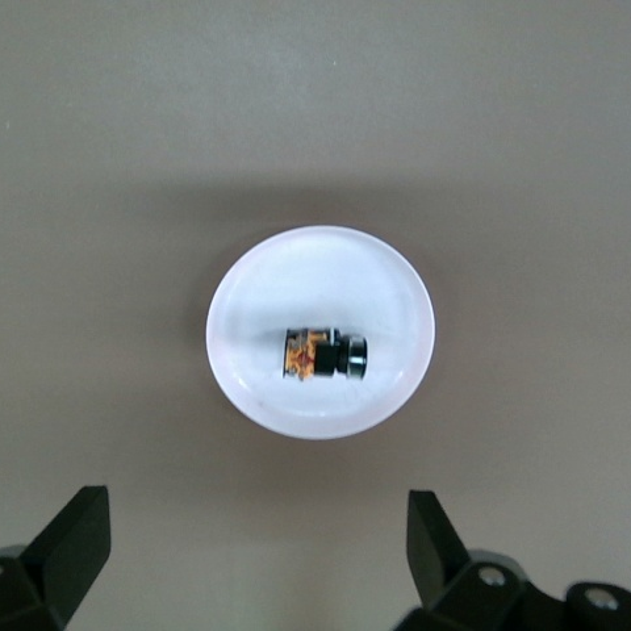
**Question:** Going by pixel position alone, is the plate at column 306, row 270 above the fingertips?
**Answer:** yes

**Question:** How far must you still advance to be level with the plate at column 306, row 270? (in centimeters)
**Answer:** roughly 25.6 centimeters

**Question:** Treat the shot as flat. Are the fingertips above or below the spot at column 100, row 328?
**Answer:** below

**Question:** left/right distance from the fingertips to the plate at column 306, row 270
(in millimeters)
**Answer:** right: 22 millimeters

